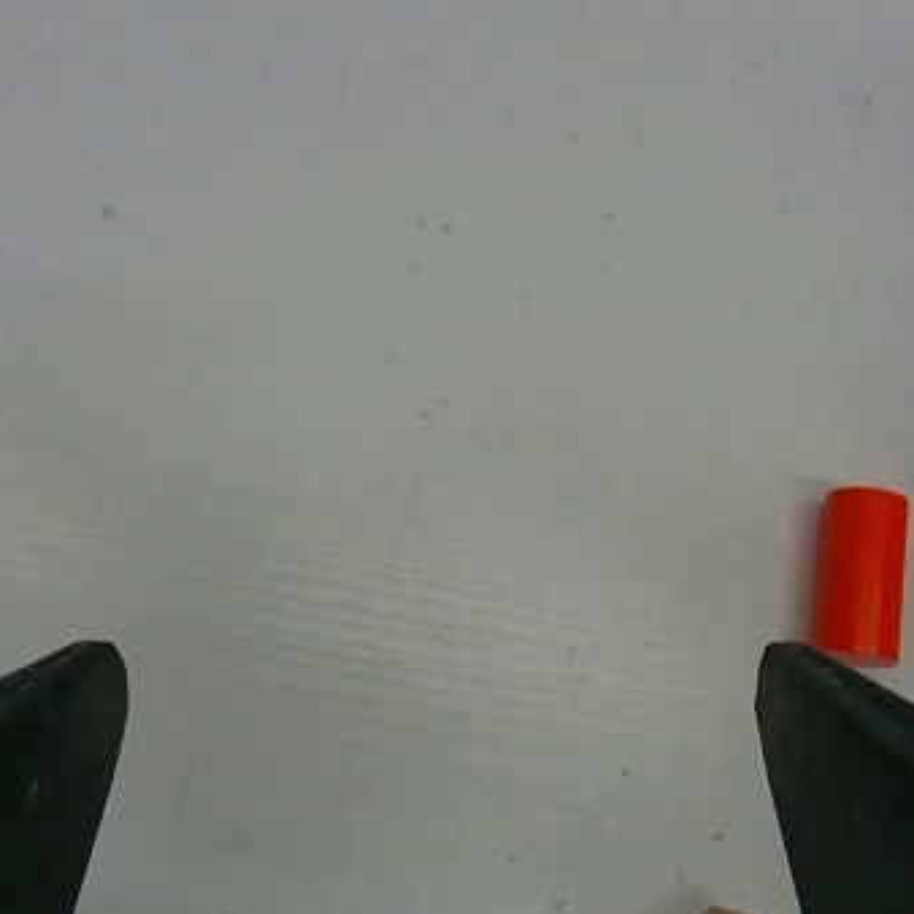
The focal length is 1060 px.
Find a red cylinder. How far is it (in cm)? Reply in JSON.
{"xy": [858, 571], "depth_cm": 31.1}
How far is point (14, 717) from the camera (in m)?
0.117
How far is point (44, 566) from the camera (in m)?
0.264
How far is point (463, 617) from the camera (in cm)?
29.1
